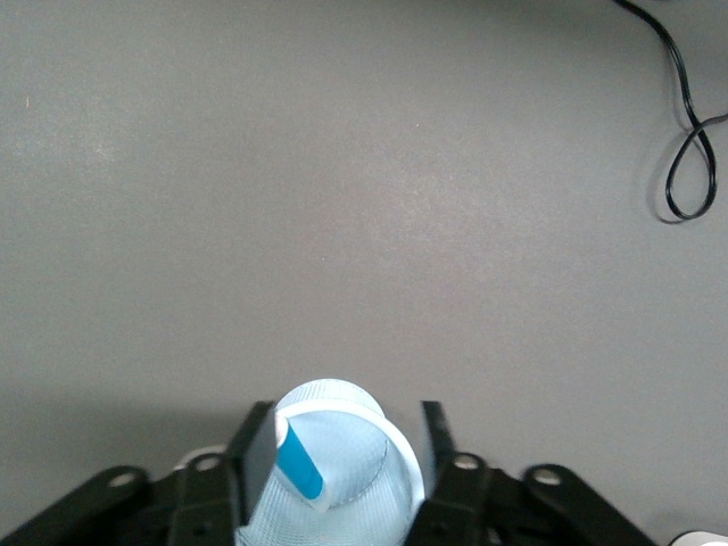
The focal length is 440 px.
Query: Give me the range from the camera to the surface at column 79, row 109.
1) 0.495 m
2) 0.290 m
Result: 2) 0.290 m
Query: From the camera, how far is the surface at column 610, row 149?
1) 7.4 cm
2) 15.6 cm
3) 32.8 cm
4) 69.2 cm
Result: 3) 32.8 cm
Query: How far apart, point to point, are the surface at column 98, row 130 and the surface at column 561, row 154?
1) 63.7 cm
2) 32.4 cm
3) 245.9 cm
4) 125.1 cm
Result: 2) 32.4 cm
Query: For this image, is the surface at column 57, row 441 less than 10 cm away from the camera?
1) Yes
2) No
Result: 2) No
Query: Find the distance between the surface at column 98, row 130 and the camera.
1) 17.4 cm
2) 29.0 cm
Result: 2) 29.0 cm
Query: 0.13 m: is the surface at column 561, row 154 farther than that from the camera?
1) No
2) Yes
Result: 2) Yes
